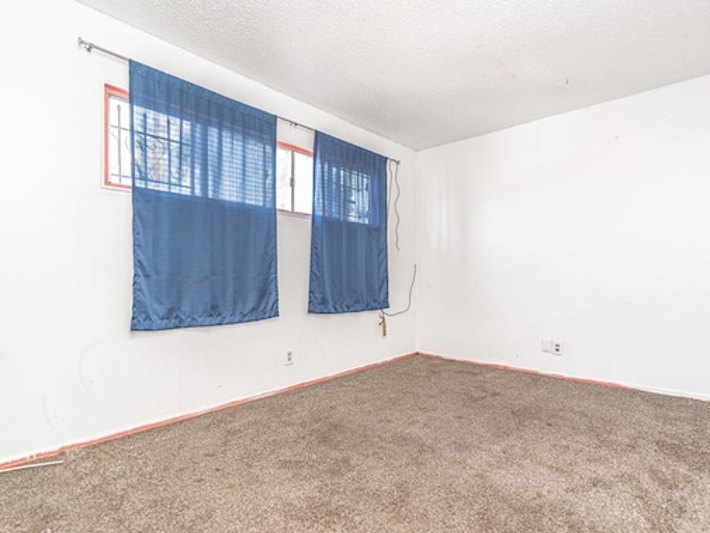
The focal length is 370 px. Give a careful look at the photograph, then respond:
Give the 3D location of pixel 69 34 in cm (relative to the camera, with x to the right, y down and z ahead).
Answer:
(-146, -119, 200)

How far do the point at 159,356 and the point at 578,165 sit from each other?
3489 millimetres

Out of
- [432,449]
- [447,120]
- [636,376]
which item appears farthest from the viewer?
[447,120]

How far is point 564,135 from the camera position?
3.13m

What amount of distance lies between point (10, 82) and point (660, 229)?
403 cm

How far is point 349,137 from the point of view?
11.4 ft

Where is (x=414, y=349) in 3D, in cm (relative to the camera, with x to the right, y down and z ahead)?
(69, 95, 412)

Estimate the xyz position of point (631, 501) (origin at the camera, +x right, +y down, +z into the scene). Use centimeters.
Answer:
(107, 90, 132)

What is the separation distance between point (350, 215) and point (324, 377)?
1444mm

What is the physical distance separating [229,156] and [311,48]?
861 mm

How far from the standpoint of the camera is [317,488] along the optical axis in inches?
58.6

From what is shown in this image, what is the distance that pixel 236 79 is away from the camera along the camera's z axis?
8.78 feet

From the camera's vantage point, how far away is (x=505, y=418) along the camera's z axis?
86.5 inches

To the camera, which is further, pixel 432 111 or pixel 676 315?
pixel 432 111

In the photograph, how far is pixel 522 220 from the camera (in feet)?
11.0

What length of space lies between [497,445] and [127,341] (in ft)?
6.89

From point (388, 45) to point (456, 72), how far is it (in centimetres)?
58

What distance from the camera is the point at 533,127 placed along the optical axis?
3318 millimetres

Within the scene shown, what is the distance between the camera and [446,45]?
225 centimetres

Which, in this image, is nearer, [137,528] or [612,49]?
[137,528]

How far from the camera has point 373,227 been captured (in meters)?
3.56

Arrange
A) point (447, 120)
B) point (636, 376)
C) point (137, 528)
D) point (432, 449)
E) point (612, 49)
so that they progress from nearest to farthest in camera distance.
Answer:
point (137, 528) → point (432, 449) → point (612, 49) → point (636, 376) → point (447, 120)

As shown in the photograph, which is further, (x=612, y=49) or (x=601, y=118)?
(x=601, y=118)
